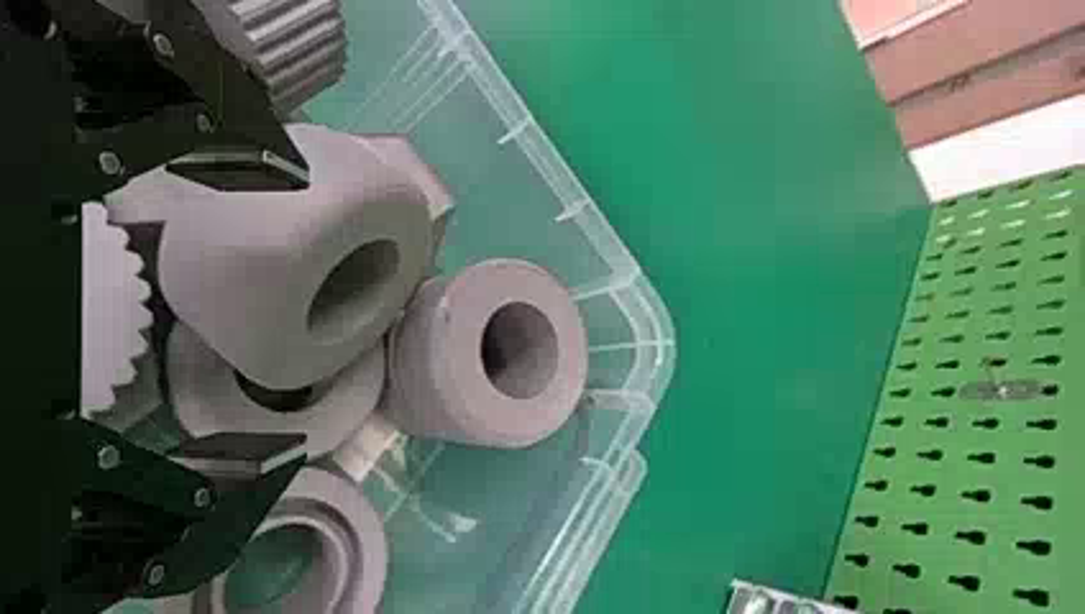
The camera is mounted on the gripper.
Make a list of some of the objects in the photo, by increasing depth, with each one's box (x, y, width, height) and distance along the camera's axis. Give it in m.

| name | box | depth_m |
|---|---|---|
| gray plastic gear | [82, 202, 72, 220] | 0.184 |
| gray plastic gear | [194, 0, 154, 113] | 0.245 |
| clear plastic bin | [305, 0, 371, 614] | 0.292 |
| green perforated panel | [827, 169, 258, 445] | 0.593 |

